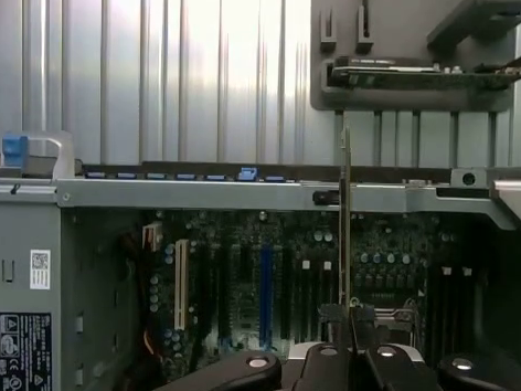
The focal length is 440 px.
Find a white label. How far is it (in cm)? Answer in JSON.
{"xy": [39, 255], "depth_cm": 27.8}
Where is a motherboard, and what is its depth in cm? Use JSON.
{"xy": [242, 279], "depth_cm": 42.8}
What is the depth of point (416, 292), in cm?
43.1
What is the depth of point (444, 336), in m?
0.43
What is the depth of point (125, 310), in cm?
38.9
